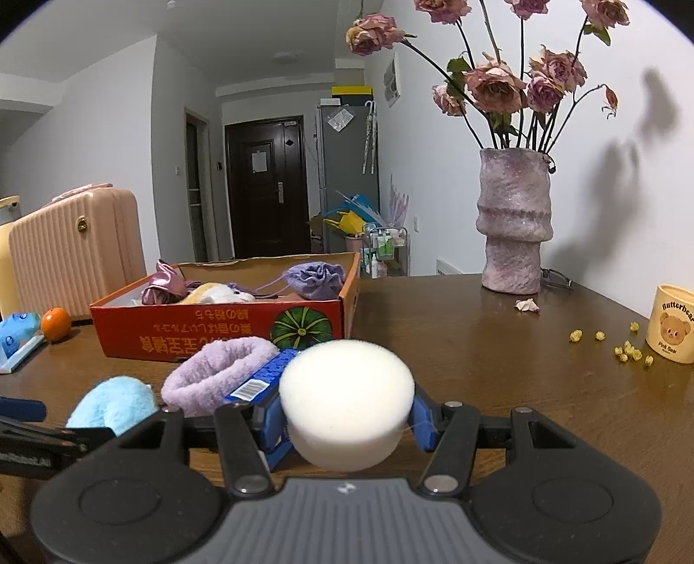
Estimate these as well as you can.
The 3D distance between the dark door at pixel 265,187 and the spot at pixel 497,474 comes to 16.0 ft.
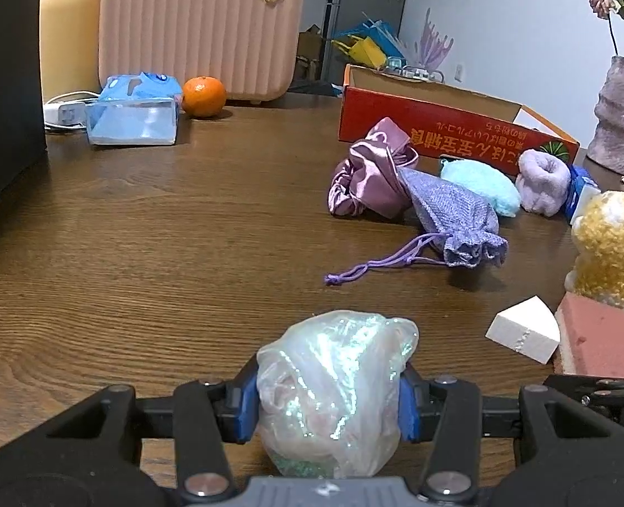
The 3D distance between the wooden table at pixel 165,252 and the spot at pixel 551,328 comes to 0.8 ft.
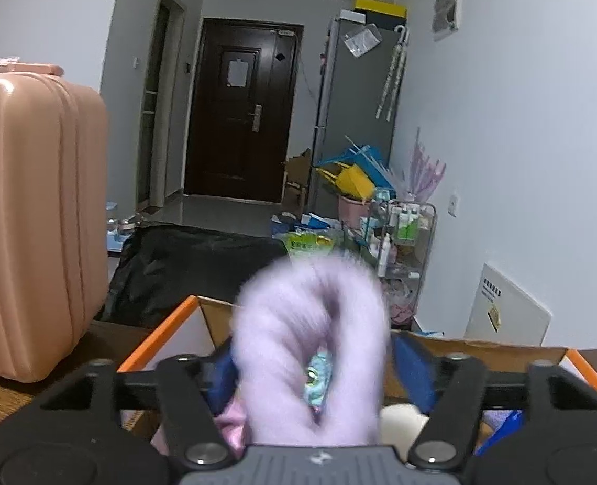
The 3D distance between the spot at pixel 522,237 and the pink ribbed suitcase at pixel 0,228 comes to 4.1 ft.
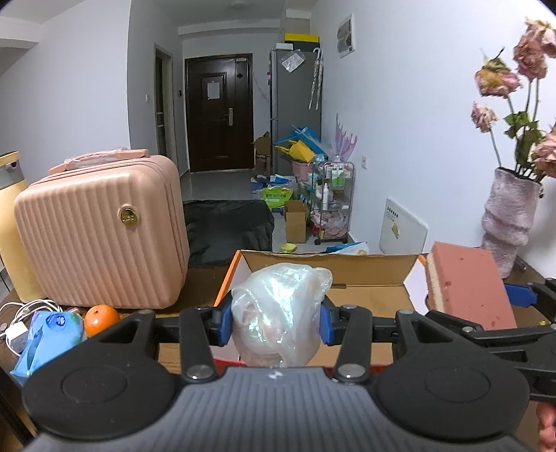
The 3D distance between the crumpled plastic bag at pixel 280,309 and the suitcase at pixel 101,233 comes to 1.0 ft.
